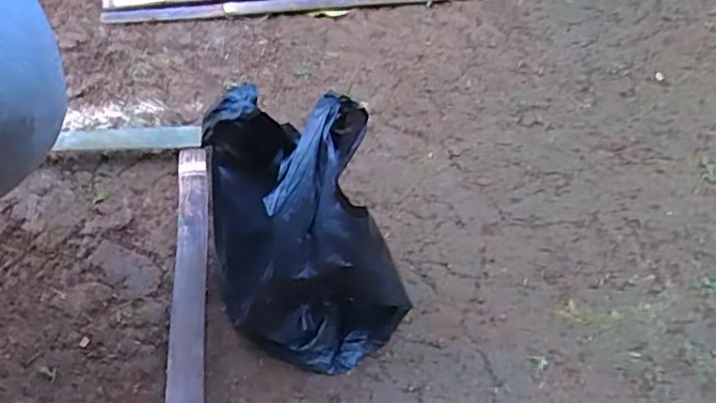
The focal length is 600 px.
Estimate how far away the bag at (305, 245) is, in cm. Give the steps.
Edges: (252, 83), (318, 372)
Physical span ≈ 21.7 cm
Span in pixels = √((318 - 252)² + (372 - 83)²) = 296 px
Depth = focal length · physical span / span in pixels = 600 · 21.7 / 296 = 44.0 cm
